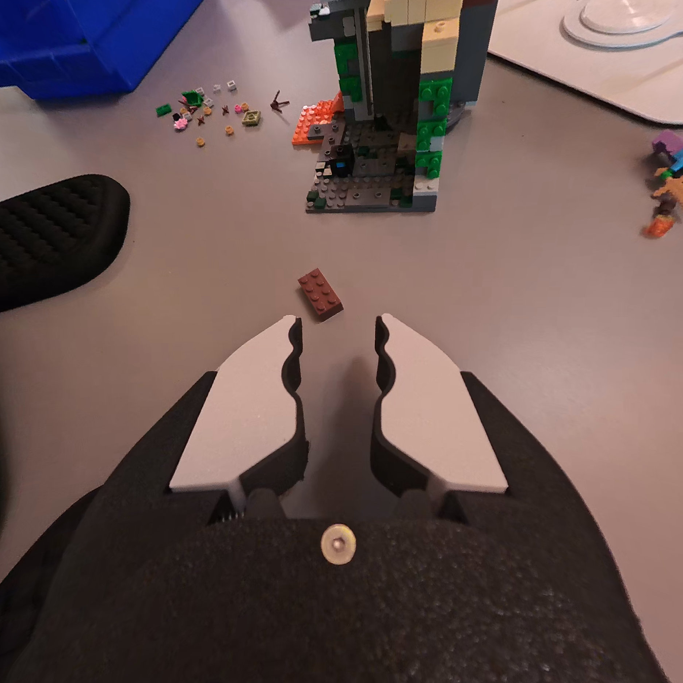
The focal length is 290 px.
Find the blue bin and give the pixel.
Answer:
(75, 36)

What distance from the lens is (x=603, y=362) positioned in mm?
151

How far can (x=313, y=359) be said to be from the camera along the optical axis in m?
0.180

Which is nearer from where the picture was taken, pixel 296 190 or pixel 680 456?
pixel 680 456

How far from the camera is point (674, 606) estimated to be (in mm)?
115

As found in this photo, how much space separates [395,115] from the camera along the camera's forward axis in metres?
0.236

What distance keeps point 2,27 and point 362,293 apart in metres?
0.619

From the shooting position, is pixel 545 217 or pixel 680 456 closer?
pixel 680 456

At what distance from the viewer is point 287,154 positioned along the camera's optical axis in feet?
0.854

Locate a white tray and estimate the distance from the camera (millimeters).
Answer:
[614,44], 225 millimeters

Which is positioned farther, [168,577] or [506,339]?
[506,339]

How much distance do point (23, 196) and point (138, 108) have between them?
0.545 feet

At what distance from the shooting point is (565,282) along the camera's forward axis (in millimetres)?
170

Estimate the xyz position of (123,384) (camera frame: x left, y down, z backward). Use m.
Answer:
(0.148, 0.029, -0.199)

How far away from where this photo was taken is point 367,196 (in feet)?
0.702

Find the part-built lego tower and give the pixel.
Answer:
(390, 101)

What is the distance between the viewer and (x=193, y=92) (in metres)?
0.311

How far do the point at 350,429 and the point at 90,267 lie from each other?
248 mm

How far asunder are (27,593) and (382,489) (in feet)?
0.574

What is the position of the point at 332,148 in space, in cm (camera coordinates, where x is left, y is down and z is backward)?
(0.7, -14.9, -22.4)
